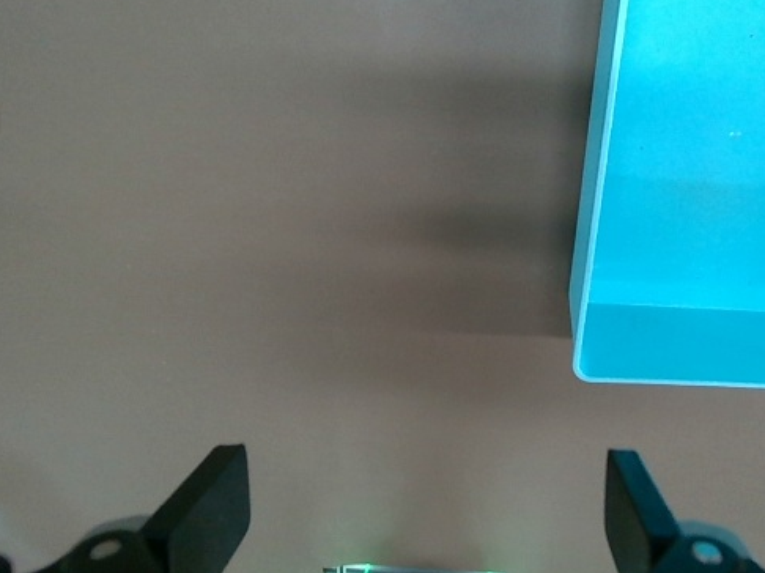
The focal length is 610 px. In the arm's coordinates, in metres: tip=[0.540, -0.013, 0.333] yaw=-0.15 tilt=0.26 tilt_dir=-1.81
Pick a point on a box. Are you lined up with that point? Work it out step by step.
Box: at (595, 177)
Spot straight below the gripper: (463, 164)
Gap right in the picture ≈ 0.087 m
Gap up in the picture ≈ 0.011 m (measured parallel to the ground, though from here the point appears below the landing spot)
Picture right, in the arm's axes = (cos(yaw), sin(yaw)) = (cos(-0.15), sin(-0.15)) = (0.989, -0.149)
Picture up, in the arm's axes = (-sin(yaw), cos(yaw)) = (0.149, 0.989)
Move = gap right * picture right + gap up * picture up = 0.087 * (0.989, -0.149) + 0.011 * (0.149, 0.989) = (0.088, -0.002) m
New position = tip + move = (0.540, -0.013) + (0.088, -0.002) = (0.628, -0.015) m
Length of the move = sqrt(0.088^2 + (-0.002)^2) = 0.088 m
Lined up (within 0.02 m)? 0.088 >= 0.02, so no
